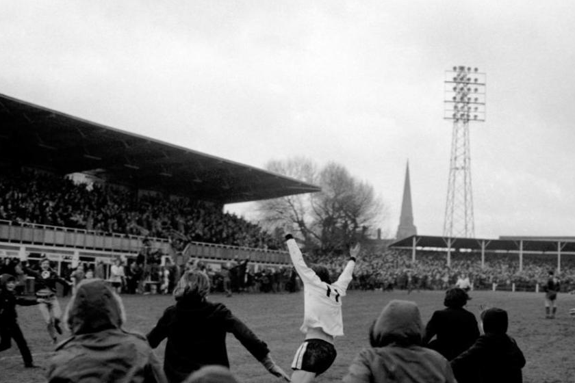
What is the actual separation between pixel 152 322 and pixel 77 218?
19520mm

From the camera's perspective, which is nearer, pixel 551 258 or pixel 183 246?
pixel 183 246

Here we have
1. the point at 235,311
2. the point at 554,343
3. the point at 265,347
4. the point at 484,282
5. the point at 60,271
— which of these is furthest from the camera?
the point at 484,282

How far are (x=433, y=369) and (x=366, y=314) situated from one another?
72.3 feet

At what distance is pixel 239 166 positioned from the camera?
46180 mm

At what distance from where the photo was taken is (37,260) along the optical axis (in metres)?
32.3

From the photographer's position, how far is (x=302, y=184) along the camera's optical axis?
5188 centimetres

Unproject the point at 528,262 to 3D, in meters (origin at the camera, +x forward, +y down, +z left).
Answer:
(74.98, 7.82, -26.29)

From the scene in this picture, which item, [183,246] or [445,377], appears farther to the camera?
[183,246]

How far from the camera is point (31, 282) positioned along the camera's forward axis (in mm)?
22185

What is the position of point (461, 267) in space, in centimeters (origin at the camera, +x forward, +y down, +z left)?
(6757, 750, -1706)

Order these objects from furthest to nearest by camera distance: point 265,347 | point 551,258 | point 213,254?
point 551,258, point 213,254, point 265,347

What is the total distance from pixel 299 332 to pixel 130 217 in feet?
81.9

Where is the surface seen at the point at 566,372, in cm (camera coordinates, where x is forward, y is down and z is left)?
(1189, 315, -485)

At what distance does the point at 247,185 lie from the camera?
5304 cm

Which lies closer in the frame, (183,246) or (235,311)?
(235,311)

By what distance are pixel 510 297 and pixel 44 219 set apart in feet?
90.8

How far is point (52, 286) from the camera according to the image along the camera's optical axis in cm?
1345

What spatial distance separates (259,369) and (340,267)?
45.6 m

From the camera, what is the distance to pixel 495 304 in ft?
111

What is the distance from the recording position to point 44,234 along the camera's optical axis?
109 feet

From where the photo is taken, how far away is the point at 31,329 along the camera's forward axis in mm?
16598

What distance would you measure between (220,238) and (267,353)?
139 ft
